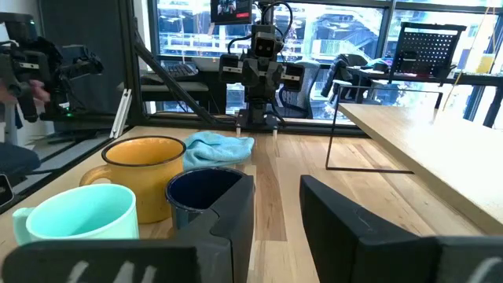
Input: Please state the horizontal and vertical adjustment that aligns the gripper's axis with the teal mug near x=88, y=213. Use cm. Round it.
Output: left by 19 centimetres / down by 11 centimetres
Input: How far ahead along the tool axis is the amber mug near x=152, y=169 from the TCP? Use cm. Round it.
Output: 20 centimetres
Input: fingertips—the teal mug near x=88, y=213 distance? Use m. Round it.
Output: 0.26 metres
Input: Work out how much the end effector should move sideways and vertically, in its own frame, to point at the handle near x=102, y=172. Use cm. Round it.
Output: left by 21 centimetres / down by 10 centimetres
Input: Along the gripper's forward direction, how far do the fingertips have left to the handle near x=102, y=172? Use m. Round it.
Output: 0.20 metres
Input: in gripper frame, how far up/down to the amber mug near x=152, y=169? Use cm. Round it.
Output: down by 9 centimetres
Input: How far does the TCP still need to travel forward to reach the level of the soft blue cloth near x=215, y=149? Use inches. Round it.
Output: 16 inches
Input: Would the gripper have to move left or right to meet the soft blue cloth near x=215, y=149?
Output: left
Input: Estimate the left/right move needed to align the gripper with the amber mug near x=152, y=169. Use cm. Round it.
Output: left by 14 centimetres
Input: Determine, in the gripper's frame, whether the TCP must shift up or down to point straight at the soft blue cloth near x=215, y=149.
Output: down
